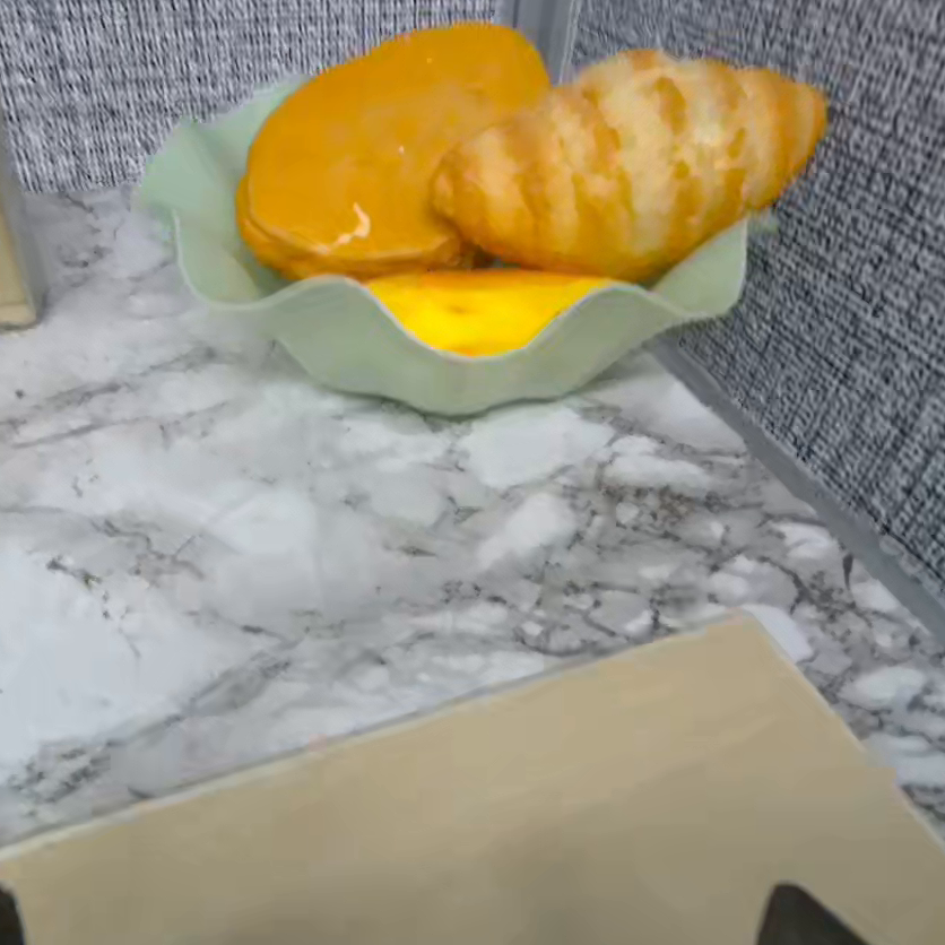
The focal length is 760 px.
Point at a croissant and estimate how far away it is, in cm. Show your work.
Position in the image: (594, 189)
Endpoints: (485, 250), (785, 77)
Apparent size = sqrt((785 - 485)^2 + (250 - 77)^2) = 346 px
Physical size ≈ 11.7 cm
Depth = focal length * physical size / apparent size = 760 * 11.7 / 346 = 25.7 cm
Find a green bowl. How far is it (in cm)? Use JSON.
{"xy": [322, 315], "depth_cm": 23.2}
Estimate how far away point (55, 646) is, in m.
0.21
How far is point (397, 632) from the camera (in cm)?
21.3
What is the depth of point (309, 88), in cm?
30.8
